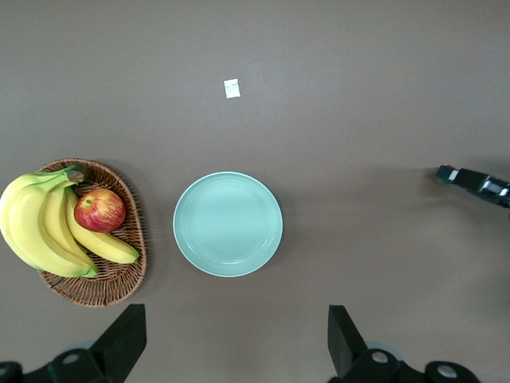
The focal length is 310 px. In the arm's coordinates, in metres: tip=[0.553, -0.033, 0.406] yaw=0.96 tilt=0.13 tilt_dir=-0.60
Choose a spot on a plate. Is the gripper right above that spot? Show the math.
Plate: pixel (228, 223)
Going straight down, the gripper lands at: (250, 181)
Gap right in the image ≈ -0.045 m
Gap up in the image ≈ -0.083 m
Image right, in the arm's axes = (cos(yaw), sin(yaw)) = (cos(0.96), sin(0.96)) = (0.574, 0.819)
Image up, in the arm's axes = (-sin(yaw), cos(yaw)) = (-0.819, 0.574)
Move = gap right × image right + gap up × image up = -0.045 × (0.574, 0.819) + (-0.083) × (-0.819, 0.574) = (0.042, -0.084) m
Goal = tip + move = (0.553, -0.033) + (0.042, -0.084) = (0.595, -0.117) m
Length of the move = √(0.042² + (-0.084)²) = 0.094 m
Lined up (within 0.02 m)? 0.094 ≥ 0.02, so no
